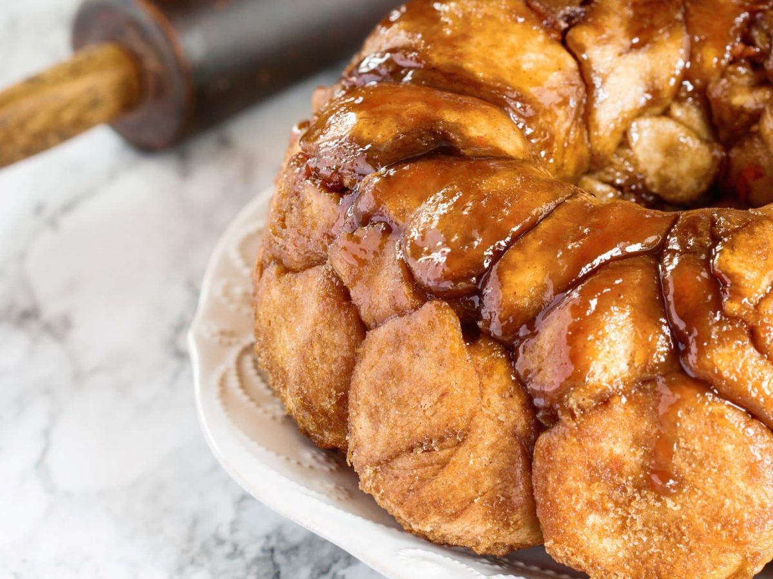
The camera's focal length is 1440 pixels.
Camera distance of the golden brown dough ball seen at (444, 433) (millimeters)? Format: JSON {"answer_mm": 351}
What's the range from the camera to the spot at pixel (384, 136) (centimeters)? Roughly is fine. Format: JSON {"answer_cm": 37}
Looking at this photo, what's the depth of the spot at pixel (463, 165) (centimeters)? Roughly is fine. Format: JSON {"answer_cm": 36}
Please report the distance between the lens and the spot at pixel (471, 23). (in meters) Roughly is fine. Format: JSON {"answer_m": 0.40}
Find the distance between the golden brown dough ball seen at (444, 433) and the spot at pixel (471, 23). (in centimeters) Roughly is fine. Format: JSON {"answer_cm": 12}
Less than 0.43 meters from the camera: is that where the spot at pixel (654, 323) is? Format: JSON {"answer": true}
